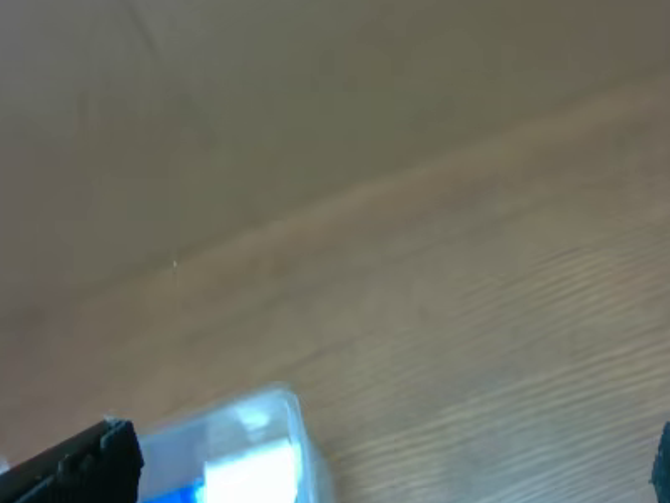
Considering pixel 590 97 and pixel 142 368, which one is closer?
pixel 142 368

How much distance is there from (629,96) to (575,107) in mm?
66

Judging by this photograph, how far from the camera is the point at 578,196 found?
559 millimetres

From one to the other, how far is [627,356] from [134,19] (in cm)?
57.4

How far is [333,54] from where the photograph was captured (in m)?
0.627

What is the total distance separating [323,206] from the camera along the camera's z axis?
2.340 ft

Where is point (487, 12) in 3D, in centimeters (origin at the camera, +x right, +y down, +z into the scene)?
(17.8, -27.9, 61.6)

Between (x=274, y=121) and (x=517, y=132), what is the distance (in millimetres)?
307

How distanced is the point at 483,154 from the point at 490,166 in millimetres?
28

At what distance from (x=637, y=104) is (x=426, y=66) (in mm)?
265

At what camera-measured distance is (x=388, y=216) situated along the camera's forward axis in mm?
651

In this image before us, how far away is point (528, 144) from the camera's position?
65.3 cm

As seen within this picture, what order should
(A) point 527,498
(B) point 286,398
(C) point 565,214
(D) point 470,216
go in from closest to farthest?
(A) point 527,498, (B) point 286,398, (C) point 565,214, (D) point 470,216

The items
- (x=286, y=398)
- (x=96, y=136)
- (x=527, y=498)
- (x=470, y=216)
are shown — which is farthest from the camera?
(x=96, y=136)

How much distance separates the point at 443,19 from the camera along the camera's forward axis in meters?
0.615

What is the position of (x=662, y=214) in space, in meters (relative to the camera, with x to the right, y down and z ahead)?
(0.321, -0.036, 0.500)

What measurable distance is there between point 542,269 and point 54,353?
581 mm

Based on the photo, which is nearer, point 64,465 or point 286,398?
point 64,465

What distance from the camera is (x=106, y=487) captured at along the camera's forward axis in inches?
3.52

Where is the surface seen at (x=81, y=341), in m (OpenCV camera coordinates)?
(-0.306, 0.110, 0.691)

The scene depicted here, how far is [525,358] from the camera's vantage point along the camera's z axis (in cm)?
44.9

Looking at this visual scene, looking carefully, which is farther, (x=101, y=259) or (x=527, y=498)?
(x=101, y=259)

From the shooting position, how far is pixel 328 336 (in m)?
0.549
